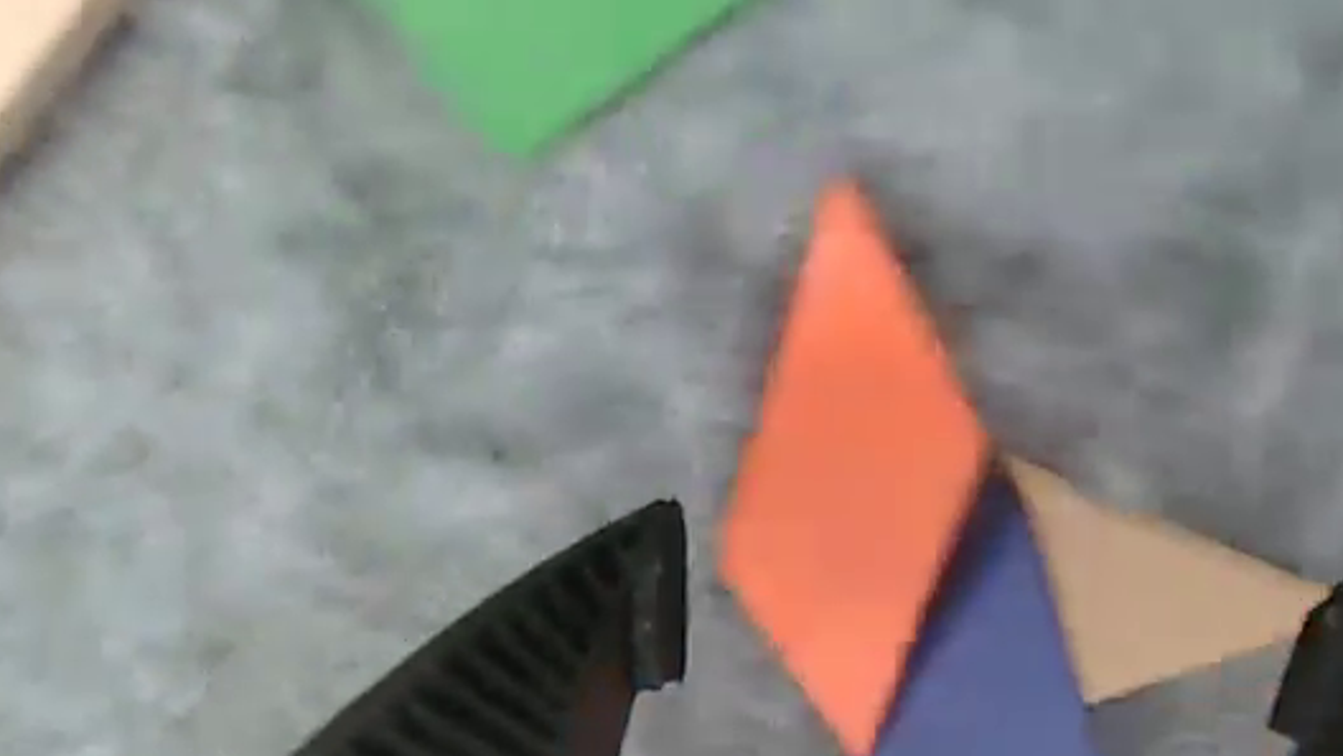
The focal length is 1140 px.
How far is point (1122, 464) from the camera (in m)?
0.146
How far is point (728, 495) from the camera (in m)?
0.145
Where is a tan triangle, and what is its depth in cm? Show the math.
Location: (1158, 599)
Opposite edges: (1093, 700), (1166, 524)
Size in the image = sqrt((1166 - 1093)**2 + (700 - 524)**2) = 191 px
Real size ~ 2.6 cm
Depth = focal length * real size / size in the image = 1140 * 2.6 / 191 = 15.5 cm
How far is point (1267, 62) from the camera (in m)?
0.129
